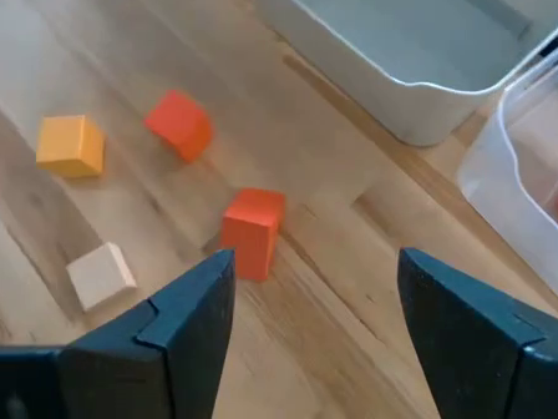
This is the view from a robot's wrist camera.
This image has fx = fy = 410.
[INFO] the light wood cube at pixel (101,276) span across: 3cm
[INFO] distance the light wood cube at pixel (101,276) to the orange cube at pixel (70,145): 8cm
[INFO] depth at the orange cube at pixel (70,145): 25cm
